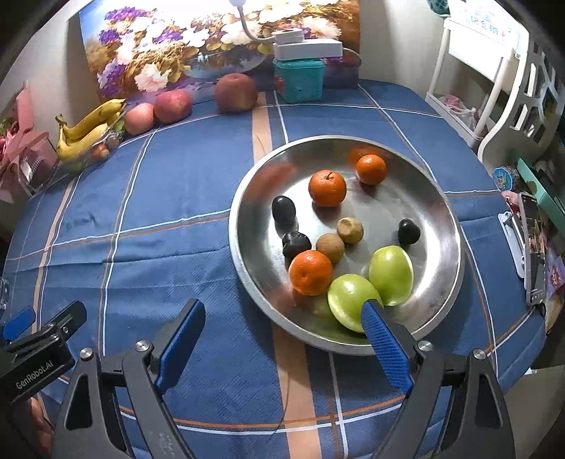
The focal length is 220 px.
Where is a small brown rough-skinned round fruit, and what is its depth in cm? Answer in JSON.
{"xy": [350, 228], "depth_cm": 19.2}
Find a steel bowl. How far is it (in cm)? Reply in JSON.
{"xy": [406, 193], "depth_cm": 22.8}
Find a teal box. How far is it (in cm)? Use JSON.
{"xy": [299, 78], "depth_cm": 29.5}
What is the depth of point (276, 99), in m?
0.353
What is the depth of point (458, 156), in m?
0.275
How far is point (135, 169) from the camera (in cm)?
28.1
